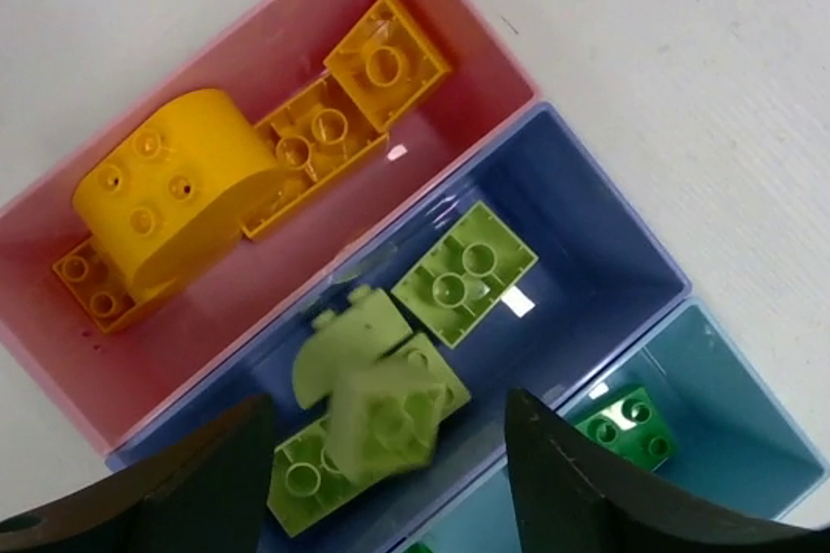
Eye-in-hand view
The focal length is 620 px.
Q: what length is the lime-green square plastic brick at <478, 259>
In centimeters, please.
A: Around 4.7 centimeters, longest side.
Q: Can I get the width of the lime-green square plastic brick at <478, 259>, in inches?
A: Probably around 1.2 inches.
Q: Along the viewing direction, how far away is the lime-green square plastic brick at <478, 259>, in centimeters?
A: Roughly 23.1 centimeters from the viewpoint.
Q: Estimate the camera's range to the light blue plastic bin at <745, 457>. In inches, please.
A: Estimated at 8.6 inches.
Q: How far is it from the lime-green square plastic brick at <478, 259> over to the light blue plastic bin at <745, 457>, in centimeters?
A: Somewhere around 11.9 centimeters.
